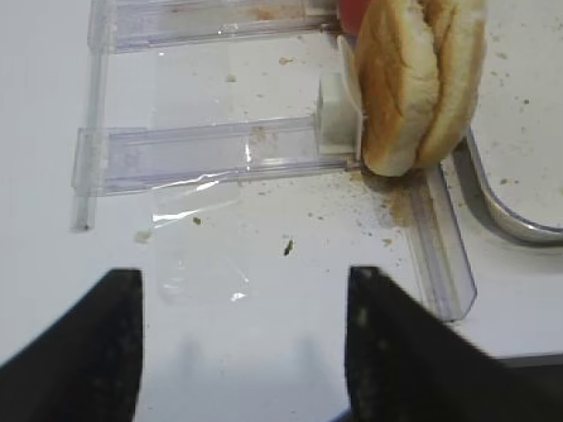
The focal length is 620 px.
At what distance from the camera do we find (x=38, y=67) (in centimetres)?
36.1

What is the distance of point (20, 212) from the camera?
1.026 feet

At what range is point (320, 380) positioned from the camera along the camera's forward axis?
27.2 centimetres

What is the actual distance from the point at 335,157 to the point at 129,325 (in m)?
0.233

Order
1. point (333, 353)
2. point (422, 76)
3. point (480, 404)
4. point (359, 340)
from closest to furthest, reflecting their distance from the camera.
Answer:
point (480, 404), point (359, 340), point (422, 76), point (333, 353)

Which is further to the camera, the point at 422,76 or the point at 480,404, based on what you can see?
the point at 422,76

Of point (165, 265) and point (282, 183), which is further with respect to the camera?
point (282, 183)

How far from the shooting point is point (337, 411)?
0.267m

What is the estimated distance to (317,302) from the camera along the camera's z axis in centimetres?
29.0

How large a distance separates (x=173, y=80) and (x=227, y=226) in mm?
103

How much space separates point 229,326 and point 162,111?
0.131 meters

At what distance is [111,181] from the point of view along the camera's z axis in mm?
321

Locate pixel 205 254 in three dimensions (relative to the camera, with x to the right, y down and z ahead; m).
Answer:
(-0.037, 0.021, 0.301)

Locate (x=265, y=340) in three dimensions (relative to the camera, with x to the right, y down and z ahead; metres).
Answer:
(-0.007, 0.057, 0.281)

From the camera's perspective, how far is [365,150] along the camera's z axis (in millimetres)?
303

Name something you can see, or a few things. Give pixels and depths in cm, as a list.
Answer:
- bun halves (418, 65): 25.0 cm

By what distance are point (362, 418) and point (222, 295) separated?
18.6 centimetres

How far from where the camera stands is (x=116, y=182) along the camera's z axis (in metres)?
0.321
